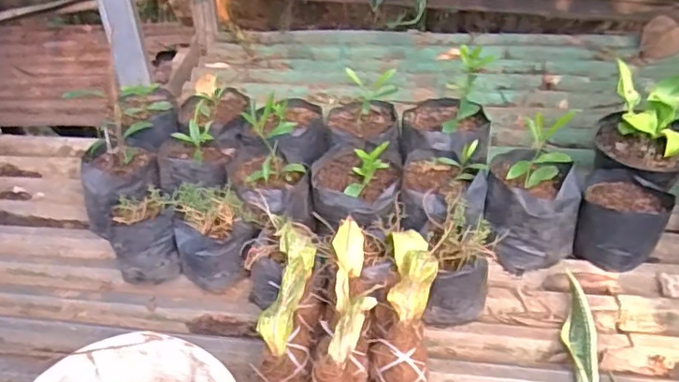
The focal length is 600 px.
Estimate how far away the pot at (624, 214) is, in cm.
100.1
